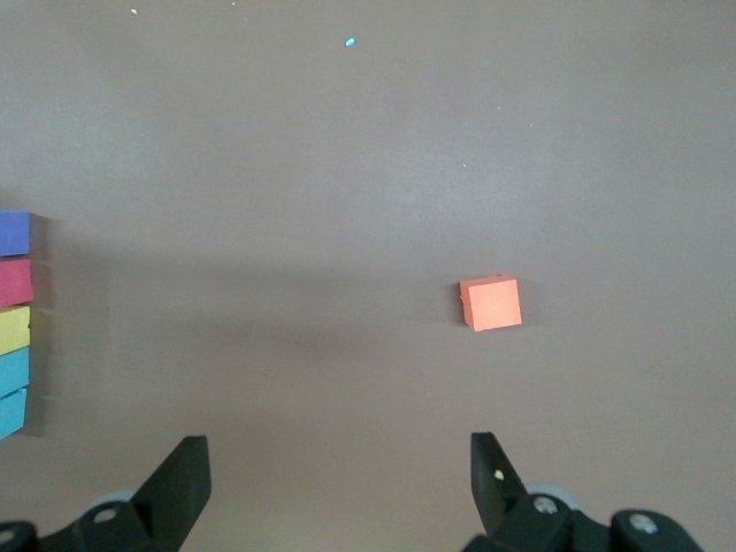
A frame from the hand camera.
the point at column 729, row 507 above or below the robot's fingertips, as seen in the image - Below.
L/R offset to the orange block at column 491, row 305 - Right: 168 mm.
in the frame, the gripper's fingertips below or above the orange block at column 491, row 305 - Below.
